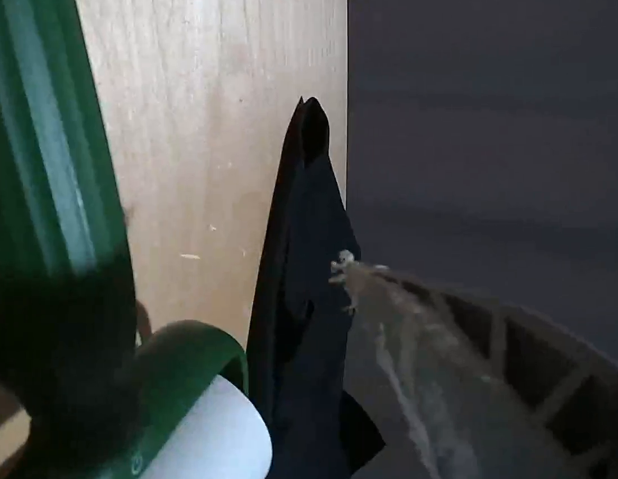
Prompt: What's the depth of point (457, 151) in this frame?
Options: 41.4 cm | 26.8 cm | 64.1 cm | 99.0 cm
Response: 99.0 cm

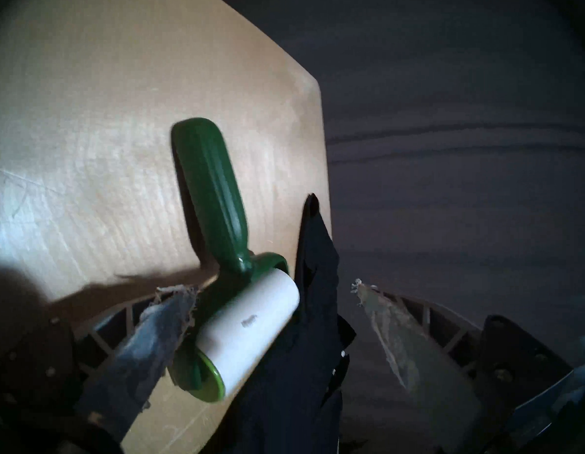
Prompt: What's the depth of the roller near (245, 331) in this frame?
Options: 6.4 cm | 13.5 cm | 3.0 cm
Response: 13.5 cm

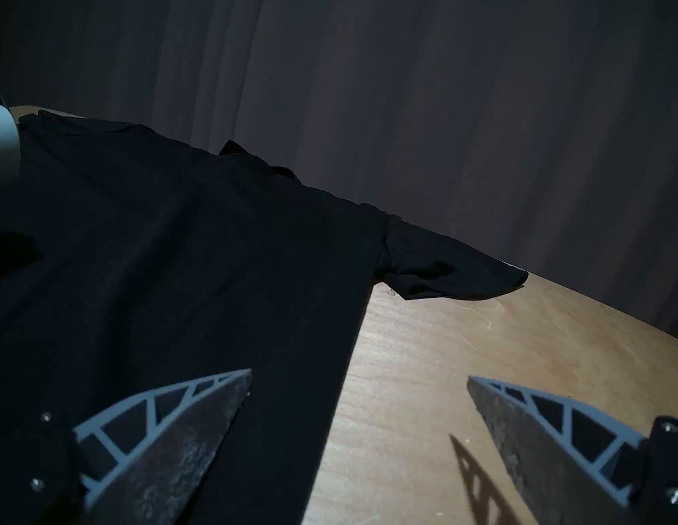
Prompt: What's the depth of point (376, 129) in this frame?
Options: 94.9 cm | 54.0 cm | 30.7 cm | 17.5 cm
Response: 94.9 cm

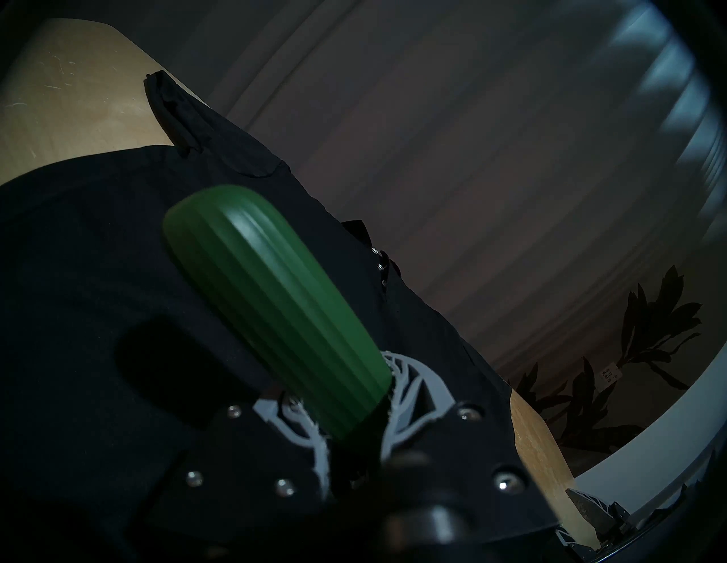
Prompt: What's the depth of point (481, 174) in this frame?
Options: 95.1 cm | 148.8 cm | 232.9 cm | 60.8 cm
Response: 95.1 cm

